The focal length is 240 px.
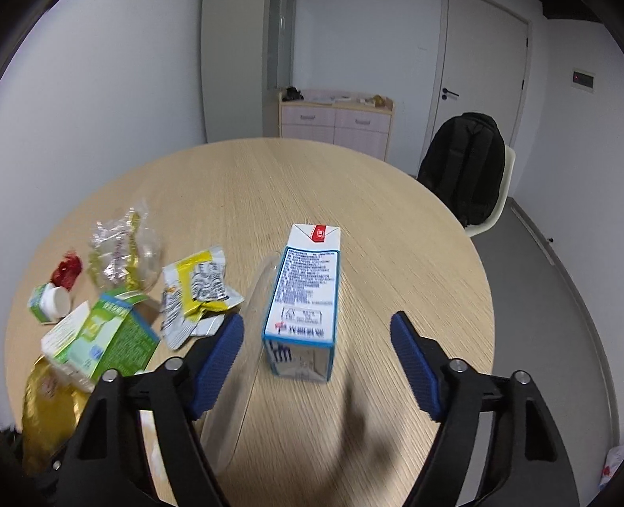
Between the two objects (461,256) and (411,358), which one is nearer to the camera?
(411,358)

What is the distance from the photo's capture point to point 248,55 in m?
0.933

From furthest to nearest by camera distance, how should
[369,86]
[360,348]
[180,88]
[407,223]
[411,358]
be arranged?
[369,86]
[180,88]
[407,223]
[360,348]
[411,358]

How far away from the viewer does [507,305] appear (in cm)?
104.1

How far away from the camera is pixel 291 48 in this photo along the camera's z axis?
1.425 metres

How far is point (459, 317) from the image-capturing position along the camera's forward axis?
0.200 metres

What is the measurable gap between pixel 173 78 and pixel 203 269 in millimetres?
1285

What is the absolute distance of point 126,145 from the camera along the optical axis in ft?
2.419

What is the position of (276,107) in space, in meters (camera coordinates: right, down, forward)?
(-0.241, -0.964, 1.400)

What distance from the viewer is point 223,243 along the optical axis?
0.280 metres

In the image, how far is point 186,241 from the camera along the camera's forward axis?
0.922 feet

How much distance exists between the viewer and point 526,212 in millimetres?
1724

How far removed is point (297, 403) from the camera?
0.148 metres

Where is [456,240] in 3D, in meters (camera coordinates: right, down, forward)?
(0.195, -0.018, 0.290)

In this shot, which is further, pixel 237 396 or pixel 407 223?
pixel 407 223

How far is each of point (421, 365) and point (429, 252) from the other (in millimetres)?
224

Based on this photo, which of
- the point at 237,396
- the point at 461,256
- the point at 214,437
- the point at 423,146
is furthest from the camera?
the point at 423,146

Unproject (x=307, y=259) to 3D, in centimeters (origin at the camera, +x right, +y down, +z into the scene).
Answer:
(-0.3, 0.4, 17.3)

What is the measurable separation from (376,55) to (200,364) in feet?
7.234

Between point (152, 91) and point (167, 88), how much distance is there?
4.40 inches

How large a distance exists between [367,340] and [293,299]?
8.3cm

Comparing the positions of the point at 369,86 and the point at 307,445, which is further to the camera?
the point at 369,86

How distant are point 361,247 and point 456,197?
0.773 meters
